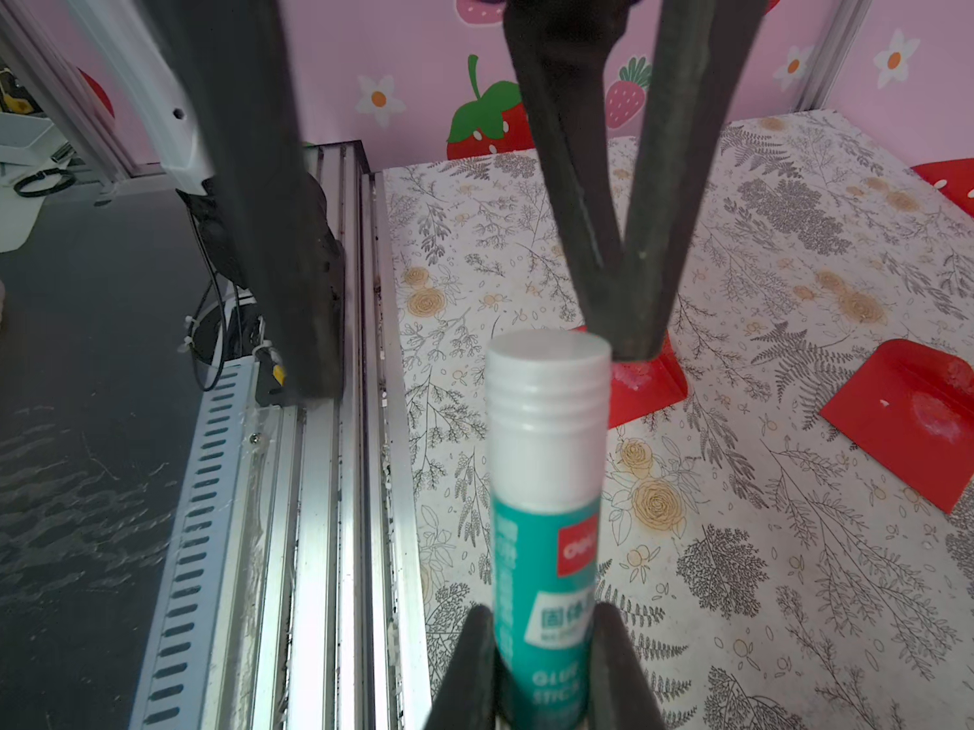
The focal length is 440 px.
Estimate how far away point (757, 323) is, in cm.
43.1
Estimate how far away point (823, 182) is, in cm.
57.2
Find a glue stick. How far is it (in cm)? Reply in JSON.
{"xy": [545, 515], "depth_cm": 6.7}
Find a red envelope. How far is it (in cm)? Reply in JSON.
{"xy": [915, 409], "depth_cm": 37.3}
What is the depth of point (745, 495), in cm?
32.7
